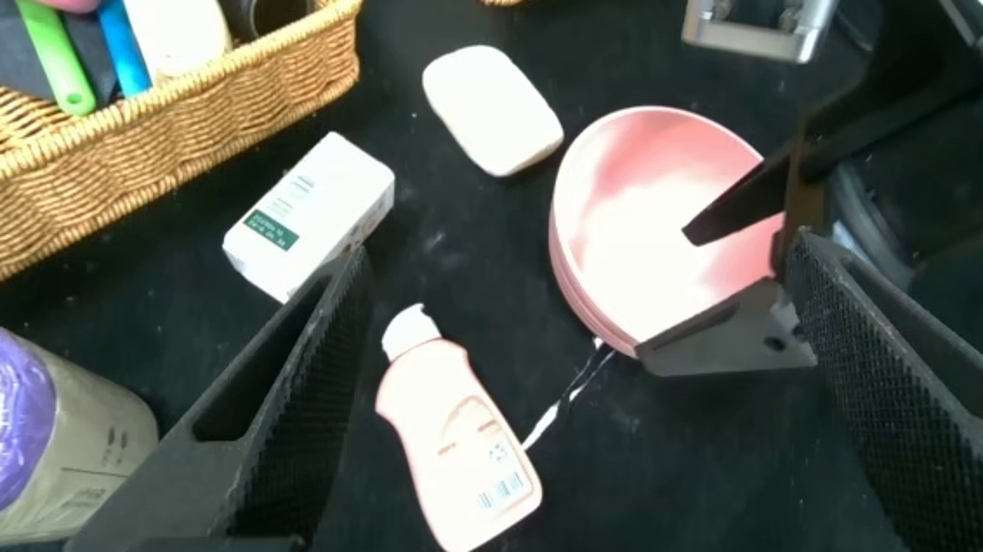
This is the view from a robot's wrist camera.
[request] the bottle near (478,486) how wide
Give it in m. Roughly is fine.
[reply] 0.04 m
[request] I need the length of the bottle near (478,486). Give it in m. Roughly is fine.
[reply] 0.11 m
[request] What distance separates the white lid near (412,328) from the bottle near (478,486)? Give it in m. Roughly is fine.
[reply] 0.08 m
